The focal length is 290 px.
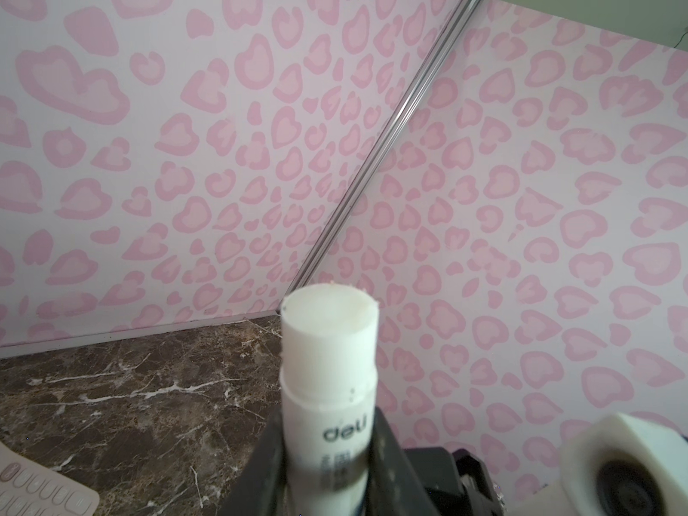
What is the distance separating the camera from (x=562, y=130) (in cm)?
62.6

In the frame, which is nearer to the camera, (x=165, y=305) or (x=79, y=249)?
(x=79, y=249)

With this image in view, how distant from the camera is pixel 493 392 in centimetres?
65.9

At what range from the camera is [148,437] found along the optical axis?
41.6cm

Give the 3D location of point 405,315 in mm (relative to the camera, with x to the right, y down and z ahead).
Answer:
(155, 139, 759)

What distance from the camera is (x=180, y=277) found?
0.572m

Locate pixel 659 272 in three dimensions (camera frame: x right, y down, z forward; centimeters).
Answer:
(55.7, 2.5, 55.3)

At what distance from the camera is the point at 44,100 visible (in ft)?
0.995

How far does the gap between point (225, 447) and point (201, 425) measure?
0.179ft

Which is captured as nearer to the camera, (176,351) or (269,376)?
(176,351)

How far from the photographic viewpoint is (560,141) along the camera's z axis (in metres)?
0.626

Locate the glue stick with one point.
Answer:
(330, 340)

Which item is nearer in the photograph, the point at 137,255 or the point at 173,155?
the point at 173,155

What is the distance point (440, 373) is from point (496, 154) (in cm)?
49.3

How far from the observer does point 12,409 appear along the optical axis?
13.55 inches

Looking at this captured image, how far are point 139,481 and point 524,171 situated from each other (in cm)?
85.4

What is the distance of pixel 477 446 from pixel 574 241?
18.04 inches

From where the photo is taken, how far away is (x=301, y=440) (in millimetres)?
64
